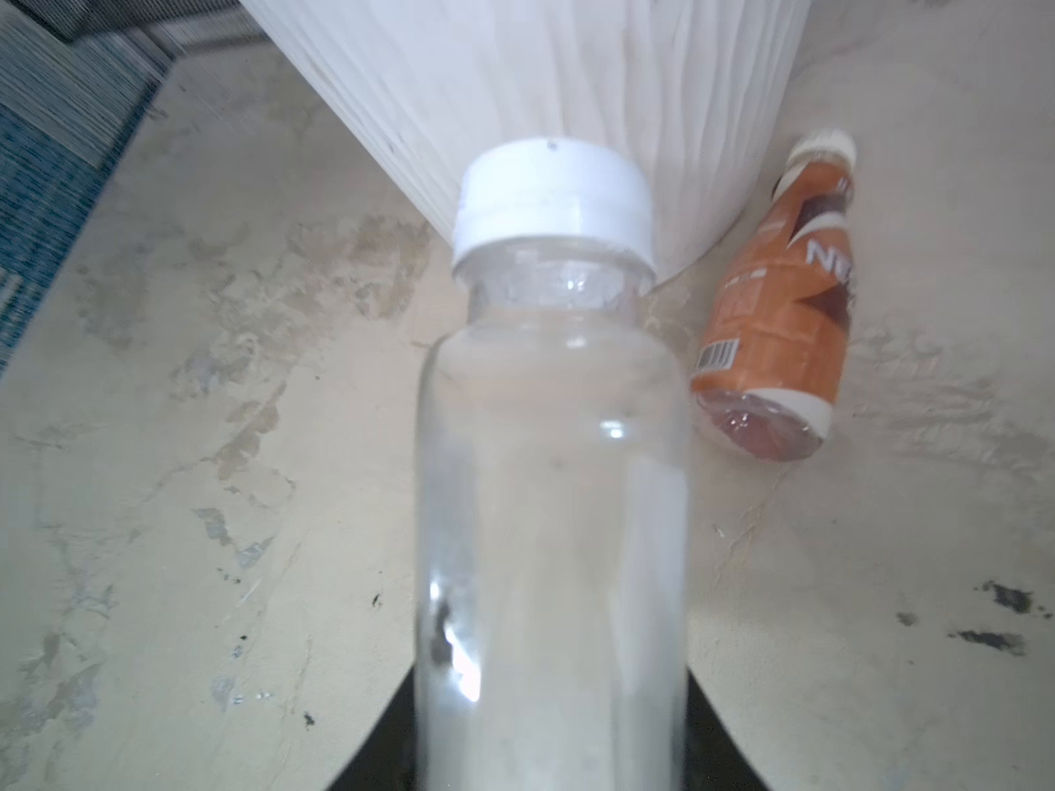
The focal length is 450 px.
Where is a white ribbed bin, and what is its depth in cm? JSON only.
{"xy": [655, 78], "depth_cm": 13.8}
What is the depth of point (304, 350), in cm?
32.1
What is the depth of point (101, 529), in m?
0.32
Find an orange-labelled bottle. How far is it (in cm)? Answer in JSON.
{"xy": [774, 341], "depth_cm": 17.1}
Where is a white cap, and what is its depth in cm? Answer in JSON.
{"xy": [541, 185], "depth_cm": 7.1}
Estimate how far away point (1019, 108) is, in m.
0.24
